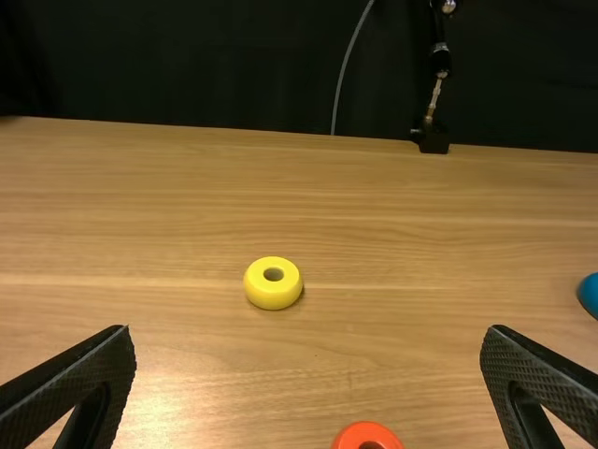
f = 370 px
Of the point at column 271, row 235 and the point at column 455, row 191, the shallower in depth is the point at column 271, row 235.
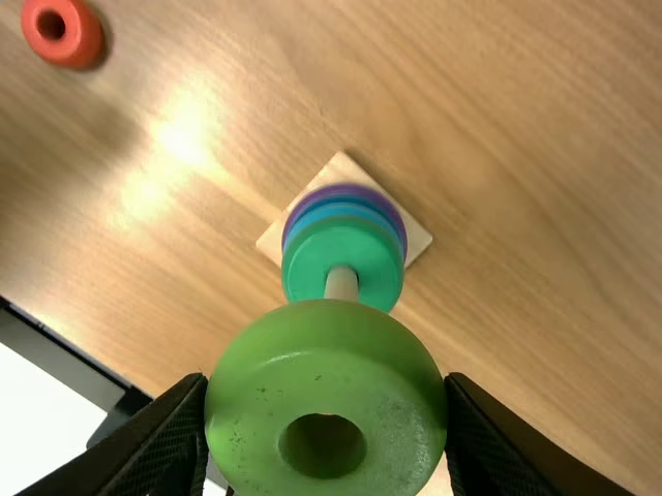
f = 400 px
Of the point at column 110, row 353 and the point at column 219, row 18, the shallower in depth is the point at column 219, row 18.
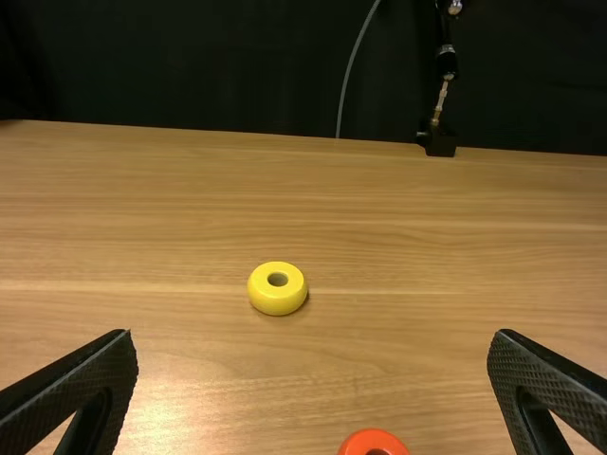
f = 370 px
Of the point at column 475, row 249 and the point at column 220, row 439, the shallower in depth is the point at column 220, row 439.
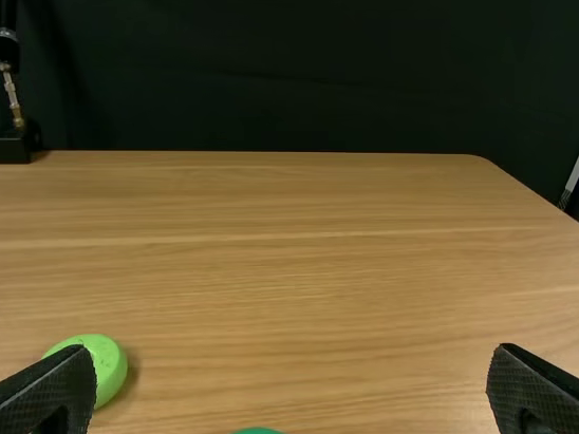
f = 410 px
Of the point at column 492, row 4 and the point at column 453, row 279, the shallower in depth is the point at column 453, row 279.
